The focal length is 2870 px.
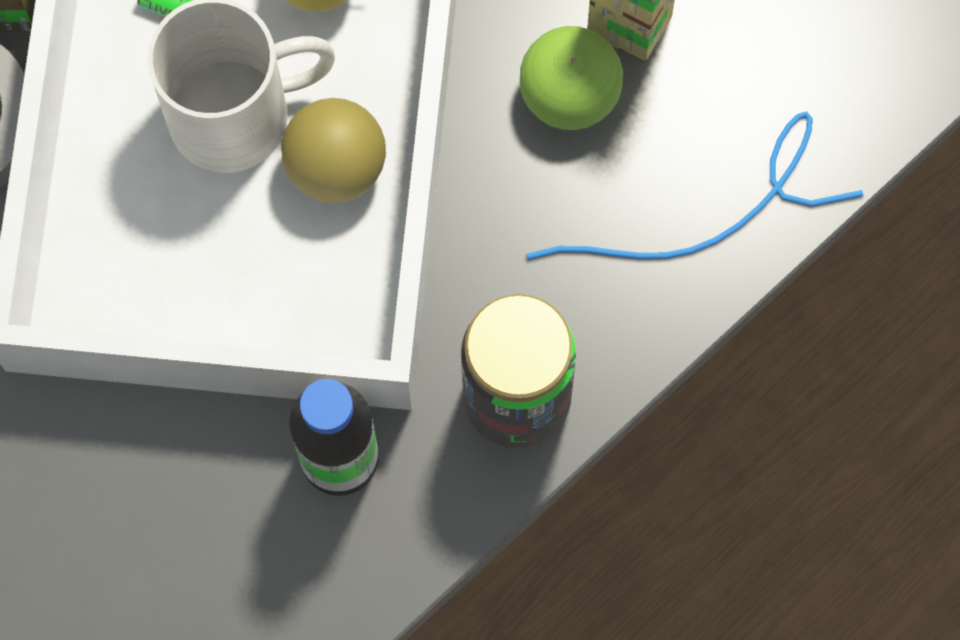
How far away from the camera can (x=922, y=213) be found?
9.162 ft

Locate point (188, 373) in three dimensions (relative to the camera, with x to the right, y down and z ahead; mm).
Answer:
(-181, 33, 1779)

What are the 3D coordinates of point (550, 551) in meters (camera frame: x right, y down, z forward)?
(0.067, 0.219, 2.709)

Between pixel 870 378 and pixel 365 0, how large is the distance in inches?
39.83

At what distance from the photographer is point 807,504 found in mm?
2719

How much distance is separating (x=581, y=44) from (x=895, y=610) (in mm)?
1037

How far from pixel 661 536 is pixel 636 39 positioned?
95.3 cm

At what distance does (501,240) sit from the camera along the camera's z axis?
6.050ft

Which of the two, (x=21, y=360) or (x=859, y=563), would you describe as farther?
(x=859, y=563)

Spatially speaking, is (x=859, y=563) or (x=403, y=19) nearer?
(x=403, y=19)

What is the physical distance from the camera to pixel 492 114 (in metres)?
1.866

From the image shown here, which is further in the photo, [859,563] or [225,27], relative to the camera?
[859,563]

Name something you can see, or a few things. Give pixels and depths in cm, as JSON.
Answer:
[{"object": "jar", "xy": [518, 371], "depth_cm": 168.5}, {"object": "mug", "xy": [221, 77], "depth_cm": 186.6}]

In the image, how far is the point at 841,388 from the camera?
9.015 ft

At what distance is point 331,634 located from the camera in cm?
177.9

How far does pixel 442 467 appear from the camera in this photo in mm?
1806

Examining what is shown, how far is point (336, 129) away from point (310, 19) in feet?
0.396

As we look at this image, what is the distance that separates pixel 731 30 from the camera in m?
1.880
